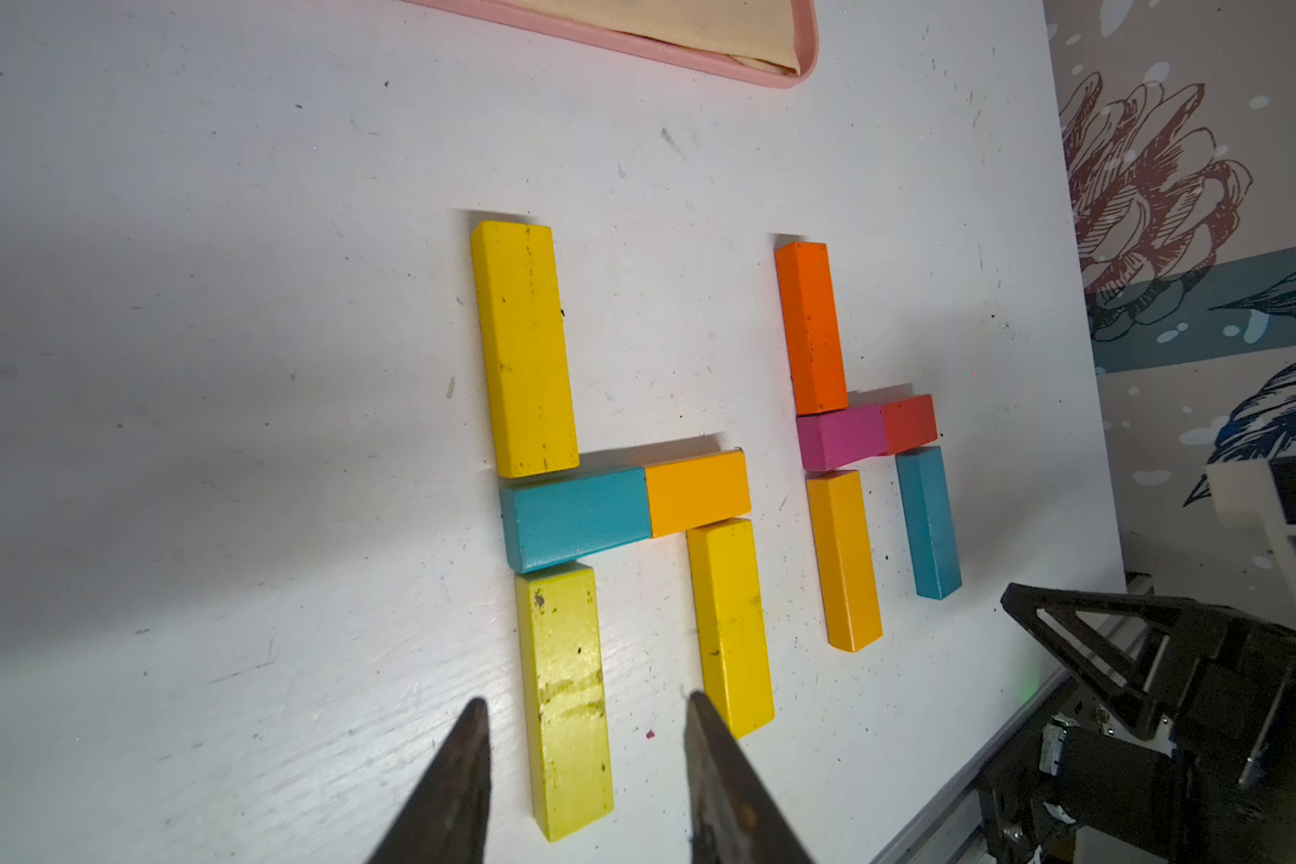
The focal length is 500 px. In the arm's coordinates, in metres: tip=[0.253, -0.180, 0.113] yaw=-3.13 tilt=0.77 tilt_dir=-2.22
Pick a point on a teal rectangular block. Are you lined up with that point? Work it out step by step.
Teal rectangular block: pixel (564, 519)
Spot straight below the gripper: (442, 610)
Error right in the picture ≈ 0.040 m
Error up in the picture ≈ 0.030 m
Picture right, in the arm's axes = (cos(yaw), sin(yaw)) = (cos(-3.13), sin(-3.13)) = (-1.000, -0.012)
Picture up, in the arm's axes = (-sin(yaw), cos(yaw)) = (0.012, -1.000)
Move = error right × picture right + error up × picture up = 0.040 × (-1.000, -0.012) + 0.030 × (0.012, -1.000) = (-0.040, -0.030) m
Target = tip + move = (0.253, -0.180) + (-0.040, -0.030) = (0.213, -0.210) m
Distance to move = √((-0.040)² + (-0.030)²) = 0.050 m
Lined up (within 0.02 m)? 0.050 ≥ 0.02, so no
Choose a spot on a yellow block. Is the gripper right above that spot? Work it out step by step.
Yellow block: pixel (514, 260)
Spot straight below the gripper: (442, 610)
Error right in the picture ≈ 0.018 m
Error up in the picture ≈ 0.121 m
Picture right, in the arm's axes = (cos(yaw), sin(yaw)) = (cos(-3.13), sin(-3.13)) = (-1.000, -0.012)
Picture up, in the arm's axes = (-sin(yaw), cos(yaw)) = (0.012, -1.000)
Move = error right × picture right + error up × picture up = 0.018 × (-1.000, -0.012) + 0.121 × (0.012, -1.000) = (-0.017, -0.121) m
Target = tip + move = (0.253, -0.180) + (-0.017, -0.121) = (0.236, -0.301) m
Distance to move = √((-0.017)² + (-0.121)²) = 0.122 m
Lined up (within 0.02 m)? 0.122 ≥ 0.02, so no
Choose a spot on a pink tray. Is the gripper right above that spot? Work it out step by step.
Pink tray: pixel (736, 72)
Spot straight below the gripper: (442, 610)
Error right in the picture ≈ 0.144 m
Error up in the picture ≈ 0.247 m
Picture right, in the arm's axes = (cos(yaw), sin(yaw)) = (cos(-3.13), sin(-3.13)) = (-1.000, -0.012)
Picture up, in the arm's axes = (-sin(yaw), cos(yaw)) = (0.012, -1.000)
Move = error right × picture right + error up × picture up = 0.144 × (-1.000, -0.012) + 0.247 × (0.012, -1.000) = (-0.141, -0.249) m
Target = tip + move = (0.253, -0.180) + (-0.141, -0.249) = (0.112, -0.429) m
Distance to move = √((-0.141)² + (-0.249)²) = 0.286 m
Lined up (within 0.02 m)? 0.286 ≥ 0.02, so no
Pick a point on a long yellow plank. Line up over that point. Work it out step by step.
Long yellow plank: pixel (721, 543)
Spot straight below the gripper: (442, 610)
Error right in the picture ≈ 0.122 m
Error up in the picture ≈ 0.018 m
Picture right, in the arm's axes = (cos(yaw), sin(yaw)) = (cos(-3.13), sin(-3.13)) = (-1.000, -0.012)
Picture up, in the arm's axes = (-sin(yaw), cos(yaw)) = (0.012, -1.000)
Move = error right × picture right + error up × picture up = 0.122 × (-1.000, -0.012) + 0.018 × (0.012, -1.000) = (-0.122, -0.019) m
Target = tip + move = (0.253, -0.180) + (-0.122, -0.019) = (0.131, -0.199) m
Distance to move = √((-0.122)² + (-0.019)²) = 0.123 m
Lined up already (within 0.02 m)? 0.123 ≥ 0.02, so no
